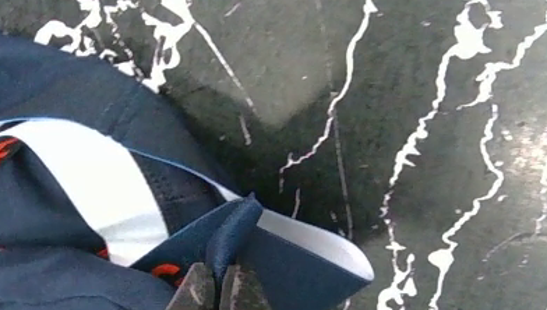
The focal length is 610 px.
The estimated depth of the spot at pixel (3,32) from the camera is 21.2 cm.
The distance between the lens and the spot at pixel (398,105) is 18.5 cm.
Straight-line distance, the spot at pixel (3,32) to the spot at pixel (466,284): 18.0 cm.
